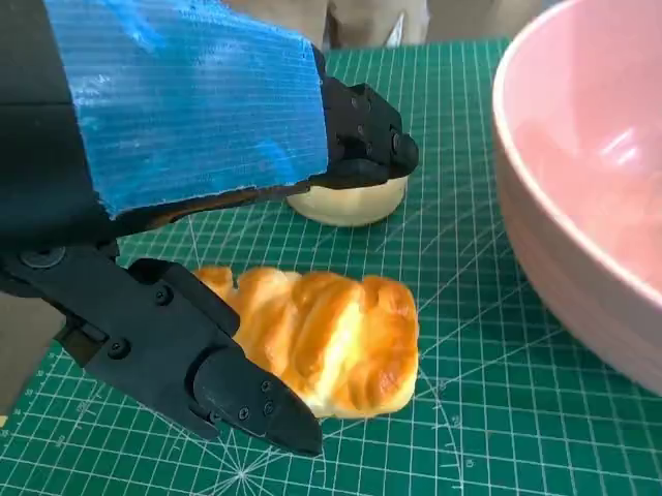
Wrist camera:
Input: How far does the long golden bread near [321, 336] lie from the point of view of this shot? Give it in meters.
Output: Estimated at 0.146 m.
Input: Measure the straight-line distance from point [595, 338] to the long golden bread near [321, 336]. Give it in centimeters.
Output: About 8.6 cm apart.
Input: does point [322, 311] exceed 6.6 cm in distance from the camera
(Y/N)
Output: Y
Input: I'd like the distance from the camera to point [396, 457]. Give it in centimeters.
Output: 15.8 cm or so.
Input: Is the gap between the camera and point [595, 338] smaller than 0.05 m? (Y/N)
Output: N
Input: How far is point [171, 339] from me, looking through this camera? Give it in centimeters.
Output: The depth is 8.2 cm.
